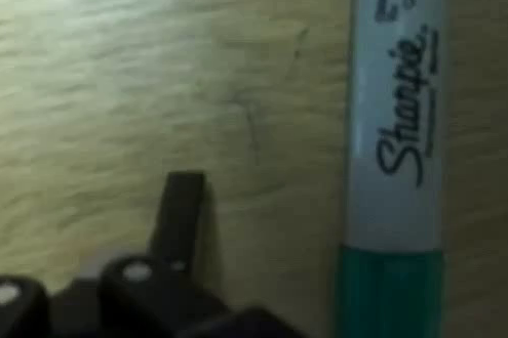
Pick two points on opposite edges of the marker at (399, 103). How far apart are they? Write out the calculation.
Physical size ≈ 2.0 cm
Edges: (348, 101), (445, 106)
Apparent size = sqrt((445 - 348)^2 + (106 - 101)^2) = 97 px
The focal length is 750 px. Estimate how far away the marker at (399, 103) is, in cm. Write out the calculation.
Depth = focal length * physical size / apparent size = 750 * 2.0 / 97 = 15.5 cm
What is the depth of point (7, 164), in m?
0.162
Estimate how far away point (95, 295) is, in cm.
11.8
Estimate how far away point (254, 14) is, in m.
0.164
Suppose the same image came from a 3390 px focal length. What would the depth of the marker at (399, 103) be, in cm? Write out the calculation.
Depth = focal length * physical size / apparent size = 3390 * 2.0 / 97 = 69.9 cm
